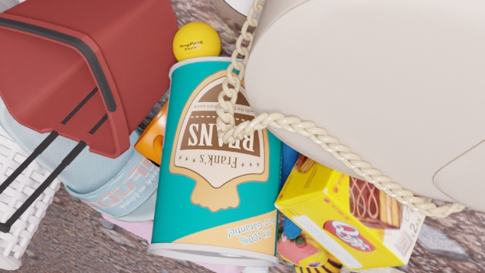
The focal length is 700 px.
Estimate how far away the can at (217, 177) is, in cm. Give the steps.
Endpoints: (227, 57), (206, 261)
Physical size ~ 16.2 cm
Apparent size = sqrt((227 - 206)**2 + (261 - 57)**2) = 205 px
Depth = focal length * physical size / apparent size = 700 * 16.2 / 205 = 55.3 cm
